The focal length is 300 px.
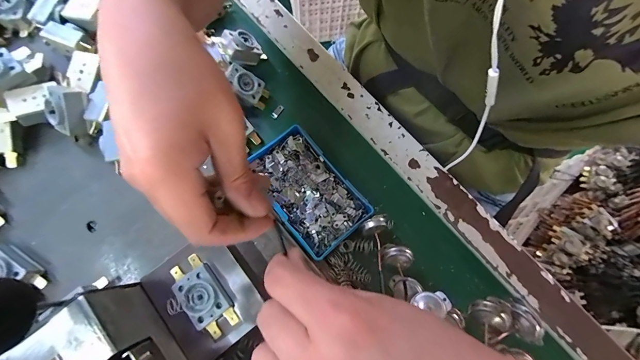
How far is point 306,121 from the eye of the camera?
32.0cm

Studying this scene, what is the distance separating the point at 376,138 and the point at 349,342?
22.7 centimetres

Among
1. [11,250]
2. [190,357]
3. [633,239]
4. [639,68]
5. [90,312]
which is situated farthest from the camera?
[633,239]

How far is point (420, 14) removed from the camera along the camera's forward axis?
0.30 m

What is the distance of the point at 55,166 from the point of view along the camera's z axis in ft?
0.88

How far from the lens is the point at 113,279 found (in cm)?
25.2

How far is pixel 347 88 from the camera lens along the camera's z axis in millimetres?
331

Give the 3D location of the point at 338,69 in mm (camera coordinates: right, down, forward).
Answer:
(21, -124, 337)

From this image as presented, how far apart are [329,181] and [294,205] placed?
0.04m

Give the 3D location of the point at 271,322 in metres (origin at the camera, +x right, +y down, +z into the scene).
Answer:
(-0.024, 0.070, 0.148)

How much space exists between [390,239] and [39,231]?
31.4 cm

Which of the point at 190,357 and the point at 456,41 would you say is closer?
the point at 190,357

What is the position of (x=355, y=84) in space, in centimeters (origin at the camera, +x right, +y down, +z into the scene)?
(3.9, -10.6, 33.2)

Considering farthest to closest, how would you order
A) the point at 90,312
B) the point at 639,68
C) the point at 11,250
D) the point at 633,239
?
the point at 633,239
the point at 11,250
the point at 90,312
the point at 639,68

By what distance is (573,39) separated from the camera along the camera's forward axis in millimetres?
171

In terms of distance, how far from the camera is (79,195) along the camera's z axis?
26.7 cm

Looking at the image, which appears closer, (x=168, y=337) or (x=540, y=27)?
(x=540, y=27)

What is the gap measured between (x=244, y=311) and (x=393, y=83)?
0.28 metres

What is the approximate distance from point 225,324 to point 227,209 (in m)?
0.10

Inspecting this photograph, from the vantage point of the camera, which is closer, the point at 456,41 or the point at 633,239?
the point at 456,41

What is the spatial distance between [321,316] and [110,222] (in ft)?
0.74

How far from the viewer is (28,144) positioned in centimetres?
27.0

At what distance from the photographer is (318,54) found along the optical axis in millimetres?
343
